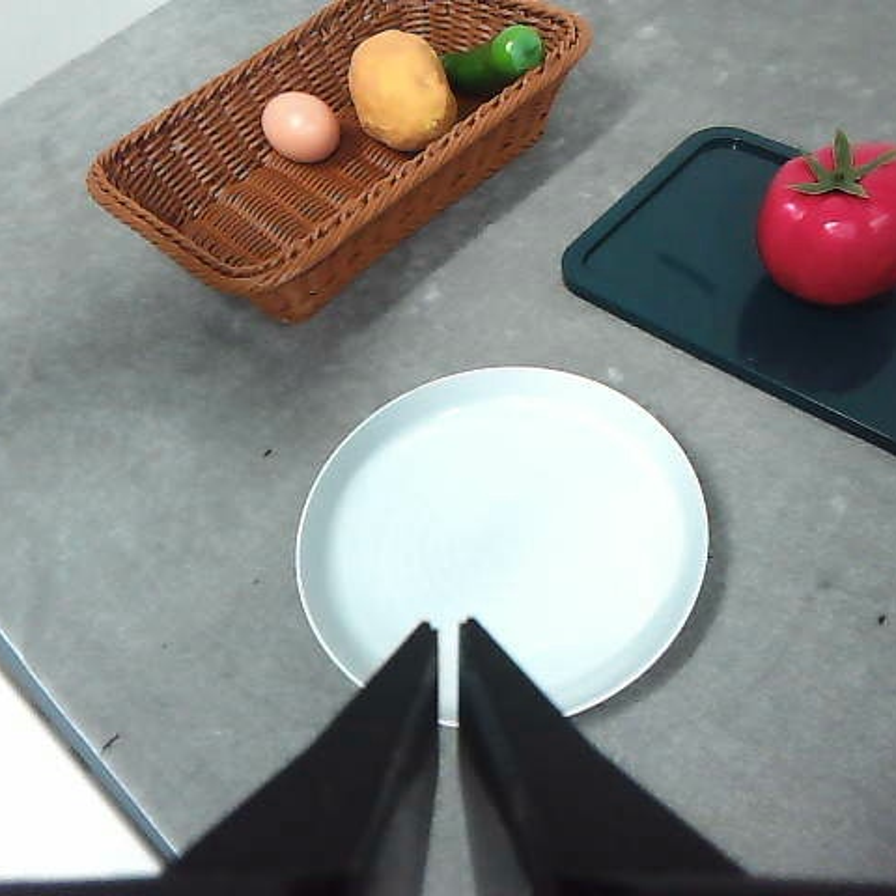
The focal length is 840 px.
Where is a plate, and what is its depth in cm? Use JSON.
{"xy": [503, 534], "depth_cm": 39.4}
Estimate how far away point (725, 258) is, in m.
0.470
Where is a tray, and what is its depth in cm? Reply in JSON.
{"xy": [691, 262], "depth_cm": 47.3}
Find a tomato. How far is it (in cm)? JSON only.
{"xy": [846, 221], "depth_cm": 38.9}
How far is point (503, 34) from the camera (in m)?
0.511
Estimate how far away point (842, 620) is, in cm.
34.7
